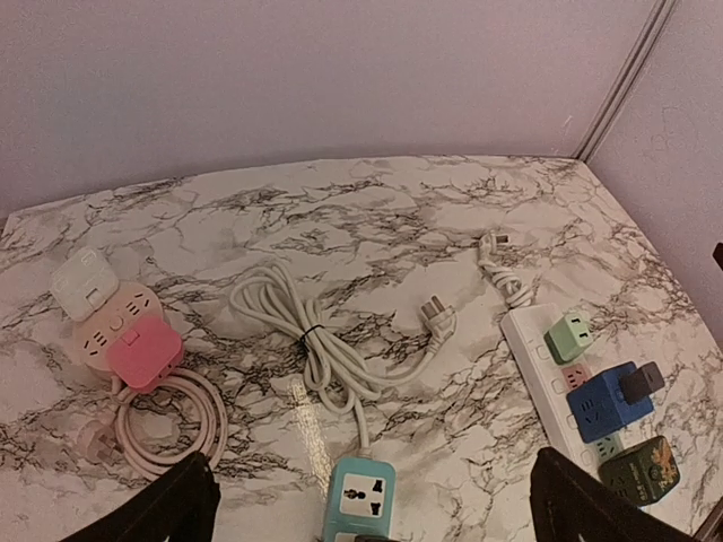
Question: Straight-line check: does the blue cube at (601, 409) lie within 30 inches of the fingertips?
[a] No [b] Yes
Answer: [b] Yes

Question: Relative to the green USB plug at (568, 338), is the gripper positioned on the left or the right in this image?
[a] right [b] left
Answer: [b] left

